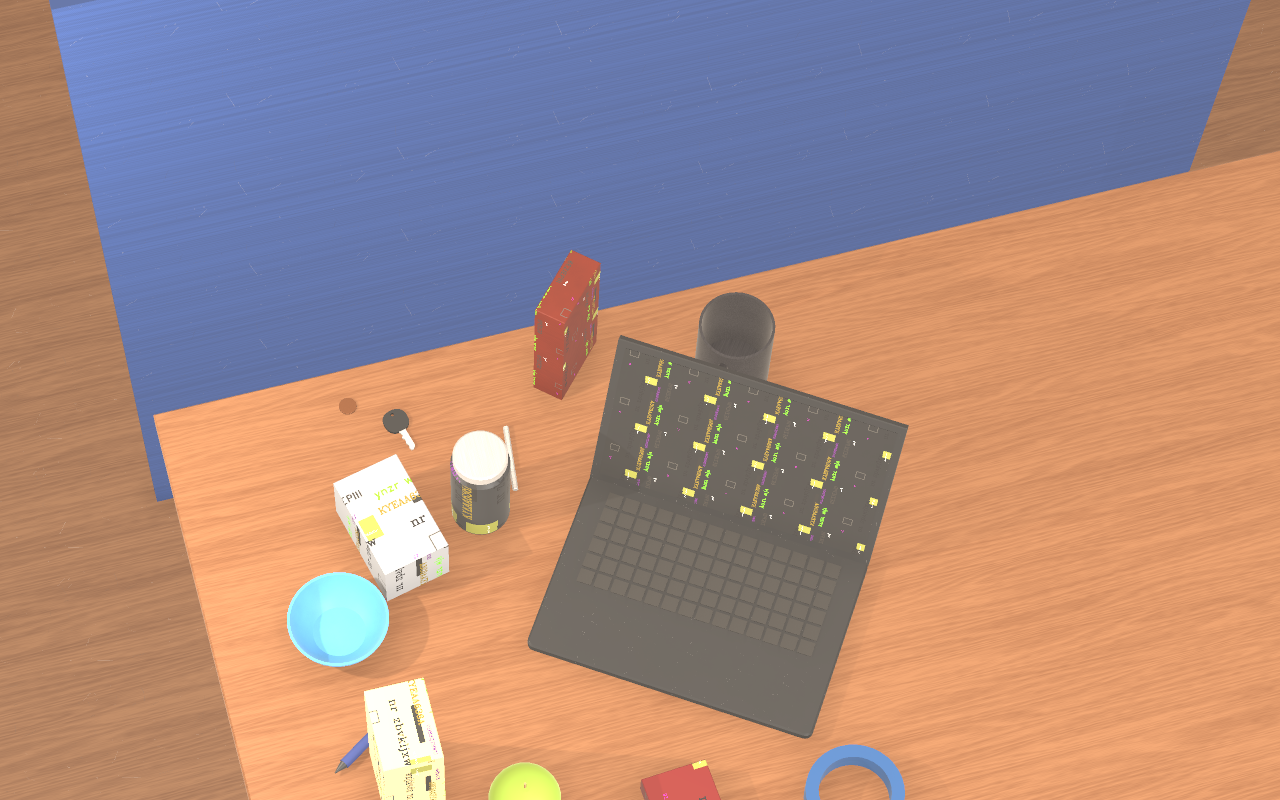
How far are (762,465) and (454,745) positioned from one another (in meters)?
0.439

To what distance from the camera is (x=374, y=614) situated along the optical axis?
135.39 inches

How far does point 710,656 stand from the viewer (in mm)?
3435

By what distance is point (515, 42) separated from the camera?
3.497m

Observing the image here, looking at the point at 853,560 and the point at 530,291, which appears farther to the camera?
the point at 530,291

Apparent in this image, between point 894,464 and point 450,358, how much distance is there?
0.529 meters

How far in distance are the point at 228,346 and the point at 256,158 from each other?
1.337 ft

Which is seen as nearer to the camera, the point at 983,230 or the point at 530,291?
the point at 983,230

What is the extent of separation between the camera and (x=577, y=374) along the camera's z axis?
11.804 feet

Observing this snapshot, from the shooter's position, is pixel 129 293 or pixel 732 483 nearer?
pixel 732 483

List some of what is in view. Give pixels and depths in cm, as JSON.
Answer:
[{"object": "box", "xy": [391, 527], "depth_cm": 342.6}, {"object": "bowl", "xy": [338, 619], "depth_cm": 344.7}]

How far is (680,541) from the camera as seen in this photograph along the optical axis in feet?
11.465

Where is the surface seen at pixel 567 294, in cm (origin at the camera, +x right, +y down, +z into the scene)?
(-7.7, -11.2, 344.2)

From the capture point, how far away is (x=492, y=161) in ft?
12.138

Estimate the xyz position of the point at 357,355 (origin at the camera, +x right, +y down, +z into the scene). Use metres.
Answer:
(-0.349, -0.055, 4.012)

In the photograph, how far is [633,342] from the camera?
11.171 ft

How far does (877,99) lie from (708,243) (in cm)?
31.7

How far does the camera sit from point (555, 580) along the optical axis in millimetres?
3469
